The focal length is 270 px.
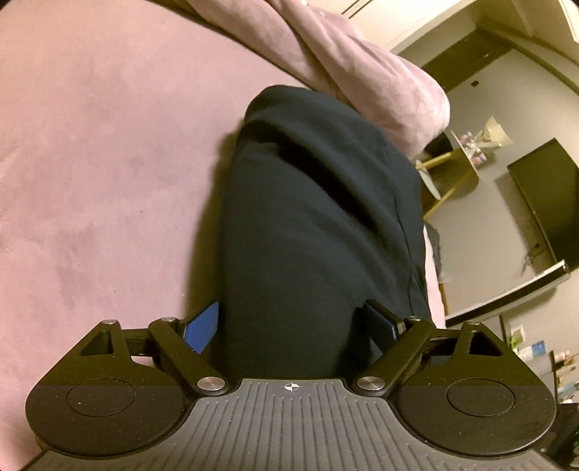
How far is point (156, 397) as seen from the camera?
51 millimetres

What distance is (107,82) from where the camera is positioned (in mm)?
231

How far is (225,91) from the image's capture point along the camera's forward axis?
14.34 inches

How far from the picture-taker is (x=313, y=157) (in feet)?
0.630

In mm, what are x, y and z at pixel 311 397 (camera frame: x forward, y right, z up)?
(57, 5, -38)

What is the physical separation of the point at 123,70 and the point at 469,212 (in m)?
2.313

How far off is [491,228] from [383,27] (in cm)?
175.2

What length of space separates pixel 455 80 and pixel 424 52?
85.2 centimetres

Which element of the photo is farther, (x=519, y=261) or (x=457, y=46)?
(x=457, y=46)

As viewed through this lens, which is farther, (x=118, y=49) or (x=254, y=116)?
(x=118, y=49)

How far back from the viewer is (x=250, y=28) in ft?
1.515

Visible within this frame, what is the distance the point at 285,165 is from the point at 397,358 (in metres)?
0.154

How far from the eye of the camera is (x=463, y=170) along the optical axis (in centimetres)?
190.2

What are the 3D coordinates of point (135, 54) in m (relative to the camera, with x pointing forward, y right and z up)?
(0.280, -0.230, 0.275)

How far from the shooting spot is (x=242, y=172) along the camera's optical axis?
191 millimetres

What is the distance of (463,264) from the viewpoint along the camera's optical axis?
1.743 meters

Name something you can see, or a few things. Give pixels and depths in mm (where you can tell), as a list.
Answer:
- dark navy garment [308, 217]: 170 mm
- dark TV screen [543, 203]

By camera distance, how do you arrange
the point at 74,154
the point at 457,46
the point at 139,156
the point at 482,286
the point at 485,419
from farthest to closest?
the point at 457,46 > the point at 482,286 > the point at 139,156 > the point at 74,154 > the point at 485,419
